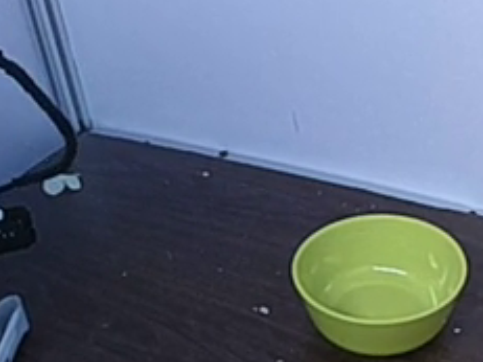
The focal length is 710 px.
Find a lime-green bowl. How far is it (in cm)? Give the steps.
Location: (377, 281)
Edge pixels: (295, 284), (463, 284)
Size in the image = 463 - 295 = 168 px
Real size ≈ 11.0 cm
Depth = focal length × real size / size in the image = 710 × 11.0 / 168 = 46.5 cm
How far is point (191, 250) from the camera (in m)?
0.58
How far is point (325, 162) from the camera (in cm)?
66.0
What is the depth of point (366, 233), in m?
0.49
